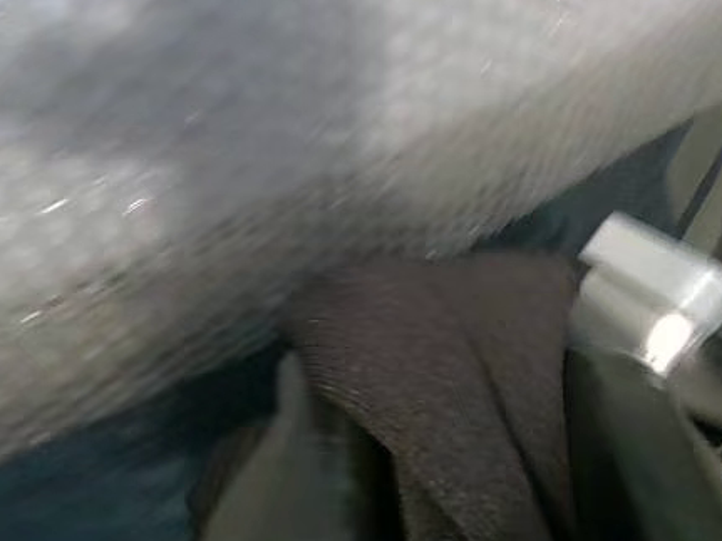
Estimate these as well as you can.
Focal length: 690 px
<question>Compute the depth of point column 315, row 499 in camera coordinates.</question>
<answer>It's roughly 2.4 in from the lens.</answer>
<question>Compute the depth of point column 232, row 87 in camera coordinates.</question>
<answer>It's roughly 5.6 in from the lens.</answer>
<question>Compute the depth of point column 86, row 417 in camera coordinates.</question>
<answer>It's roughly 7.9 in from the lens.</answer>
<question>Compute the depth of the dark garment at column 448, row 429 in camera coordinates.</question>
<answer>It's roughly 2.6 in from the lens.</answer>
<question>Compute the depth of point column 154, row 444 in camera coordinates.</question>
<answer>It's roughly 9.0 in from the lens.</answer>
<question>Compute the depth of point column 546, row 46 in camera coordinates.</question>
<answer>It's roughly 7.5 in from the lens.</answer>
